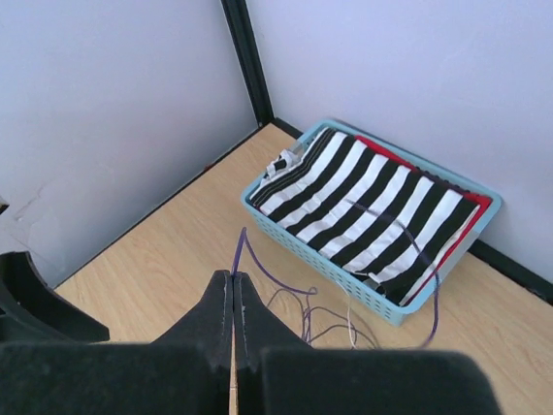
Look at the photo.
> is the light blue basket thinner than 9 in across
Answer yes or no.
no
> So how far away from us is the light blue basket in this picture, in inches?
about 19.8 in
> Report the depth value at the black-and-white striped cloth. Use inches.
about 21.5 in
